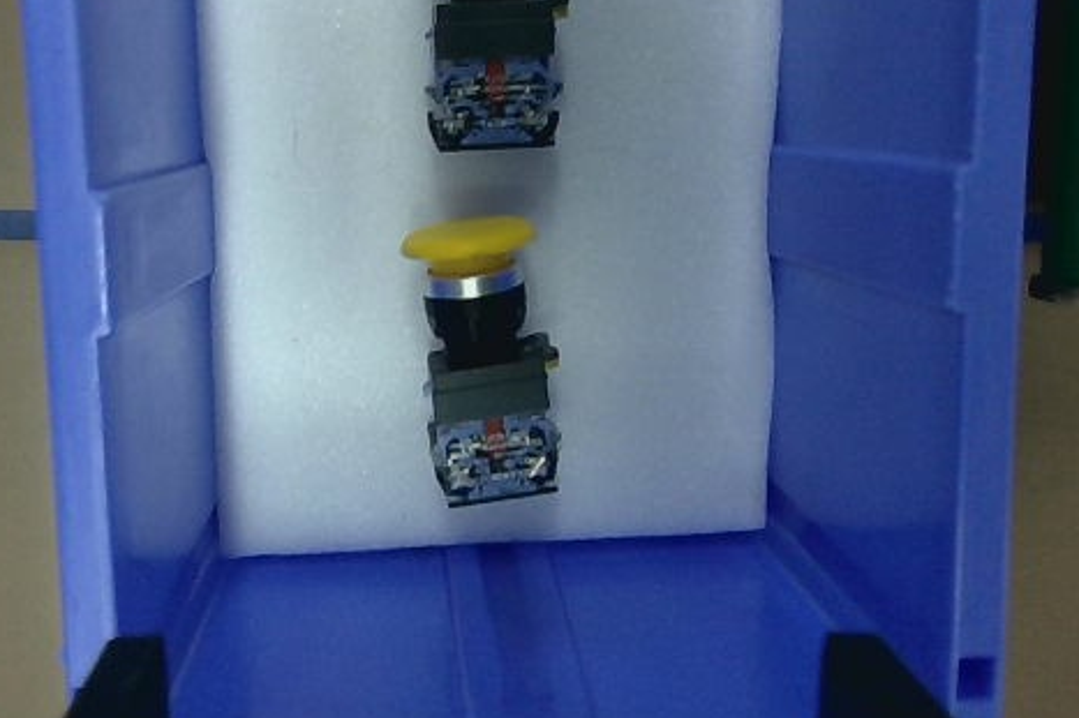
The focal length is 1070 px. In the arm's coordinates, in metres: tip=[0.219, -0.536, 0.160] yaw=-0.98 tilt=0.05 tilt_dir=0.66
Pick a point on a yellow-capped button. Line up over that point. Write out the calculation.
Yellow-capped button: at (472, 245)
Spot straight below the gripper: (473, 465)
Gap right in the image ≈ 0.001 m
Gap up in the image ≈ 0.057 m
Image right, in the arm's axes = (cos(yaw), sin(yaw)) = (cos(-0.98), sin(-0.98)) = (0.557, -0.830)
Image up, in the arm's axes = (-sin(yaw), cos(yaw)) = (0.830, 0.557)
Move = gap right × image right + gap up × image up = 0.001 × (0.557, -0.830) + 0.057 × (0.830, 0.557) = (0.048, 0.031) m
Goal = tip + move = (0.219, -0.536) + (0.048, 0.031) = (0.267, -0.505) m
Distance to move = √(0.048² + 0.031²) = 0.057 m
Lined up before the move (within 0.02 m)? 0.057 ≥ 0.02, so no
